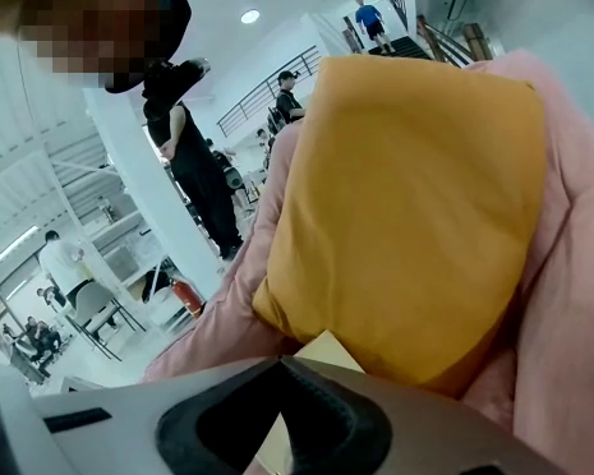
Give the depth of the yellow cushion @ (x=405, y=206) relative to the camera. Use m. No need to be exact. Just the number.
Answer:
0.20
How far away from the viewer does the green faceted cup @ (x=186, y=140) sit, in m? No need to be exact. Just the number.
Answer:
not visible
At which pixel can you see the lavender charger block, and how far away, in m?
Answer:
not in the image
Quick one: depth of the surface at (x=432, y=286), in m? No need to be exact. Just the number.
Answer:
0.18
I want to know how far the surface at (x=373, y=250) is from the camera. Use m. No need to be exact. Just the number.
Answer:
0.21
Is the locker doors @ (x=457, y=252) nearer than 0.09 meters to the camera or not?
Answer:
not visible
